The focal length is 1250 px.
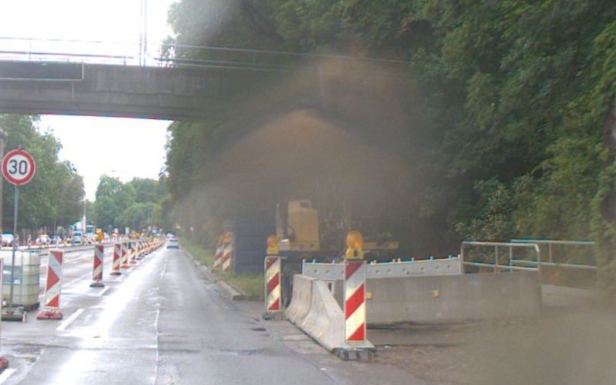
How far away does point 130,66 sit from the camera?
108 ft

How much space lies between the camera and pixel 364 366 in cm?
1517

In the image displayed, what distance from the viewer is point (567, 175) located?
22747 mm

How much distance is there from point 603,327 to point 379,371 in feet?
14.4

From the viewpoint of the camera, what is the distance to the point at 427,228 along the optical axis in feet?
121

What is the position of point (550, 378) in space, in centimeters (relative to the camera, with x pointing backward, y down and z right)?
(-1389, 194, 264)

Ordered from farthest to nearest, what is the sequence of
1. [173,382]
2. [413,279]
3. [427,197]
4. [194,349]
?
1. [427,197]
2. [413,279]
3. [194,349]
4. [173,382]

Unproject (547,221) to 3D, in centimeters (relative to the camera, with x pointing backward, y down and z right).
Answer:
(-2651, 59, 494)

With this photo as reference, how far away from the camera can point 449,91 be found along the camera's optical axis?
32956mm

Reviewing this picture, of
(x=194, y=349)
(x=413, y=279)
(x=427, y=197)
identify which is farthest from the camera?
(x=427, y=197)

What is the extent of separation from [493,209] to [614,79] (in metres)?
13.9

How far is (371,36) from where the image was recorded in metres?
38.7

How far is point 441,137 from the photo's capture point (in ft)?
106

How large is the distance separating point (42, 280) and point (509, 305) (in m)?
8.50

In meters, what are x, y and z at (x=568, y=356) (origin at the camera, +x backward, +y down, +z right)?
(-15.45, 1.90, 3.14)

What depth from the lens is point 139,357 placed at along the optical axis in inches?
618

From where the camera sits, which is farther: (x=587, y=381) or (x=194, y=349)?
(x=194, y=349)

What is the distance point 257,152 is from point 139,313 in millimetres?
32329

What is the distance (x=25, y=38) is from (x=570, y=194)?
15.3 metres

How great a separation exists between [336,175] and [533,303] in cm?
950

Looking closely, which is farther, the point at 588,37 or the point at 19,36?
the point at 19,36

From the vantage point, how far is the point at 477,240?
30.0 meters

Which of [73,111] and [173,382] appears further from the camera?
[73,111]
